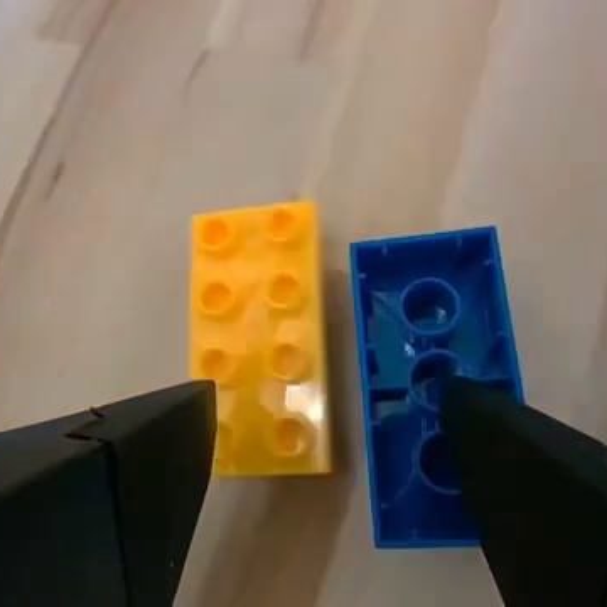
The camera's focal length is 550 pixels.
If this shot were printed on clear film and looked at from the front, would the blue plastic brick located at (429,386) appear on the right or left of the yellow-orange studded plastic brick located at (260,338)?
right

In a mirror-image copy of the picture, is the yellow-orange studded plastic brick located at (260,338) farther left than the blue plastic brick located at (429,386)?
no

